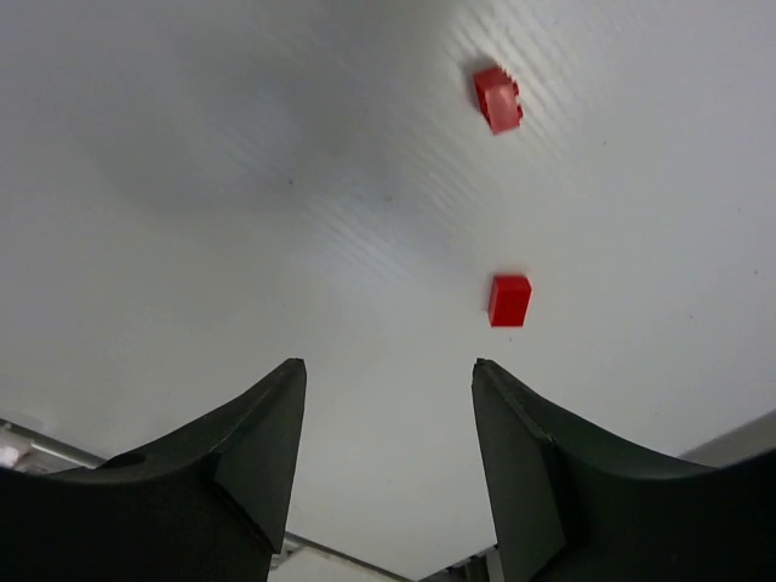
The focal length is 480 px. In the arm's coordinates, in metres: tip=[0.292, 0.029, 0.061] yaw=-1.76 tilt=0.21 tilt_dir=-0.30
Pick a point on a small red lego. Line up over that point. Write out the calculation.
Small red lego: at (497, 90)
Going straight down, the gripper lands at: (384, 237)
Offset right in the image: about 0.037 m
Offset up in the image: about 0.067 m
Image right, in the arm's axes = (cos(yaw), sin(yaw)) = (cos(-1.76), sin(-1.76)) = (-0.188, -0.982)
Image up, in the arm's axes = (-sin(yaw), cos(yaw)) = (0.982, -0.188)
Move = offset right * image right + offset up * image up = 0.037 * (-0.188, -0.982) + 0.067 * (0.982, -0.188) = (0.059, -0.049) m
Target = tip + move = (0.292, 0.029) + (0.059, -0.049) = (0.351, -0.020) m
Length of the move = sqrt(0.059^2 + (-0.049)^2) = 0.077 m
Lined up to begin with (within 0.02 m)? 0.077 >= 0.02, so no
